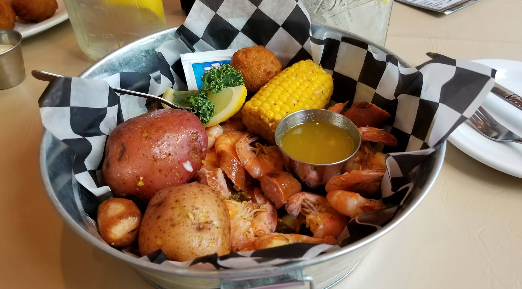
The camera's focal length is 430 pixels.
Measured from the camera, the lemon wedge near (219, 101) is 34.4 cm away.
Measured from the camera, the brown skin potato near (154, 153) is 29.1 cm away.
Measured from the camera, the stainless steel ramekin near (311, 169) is 30.5 cm away.
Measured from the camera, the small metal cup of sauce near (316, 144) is 32.7 cm away.
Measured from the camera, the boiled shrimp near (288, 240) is 26.3 cm away.
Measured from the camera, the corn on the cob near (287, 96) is 34.0 cm away.
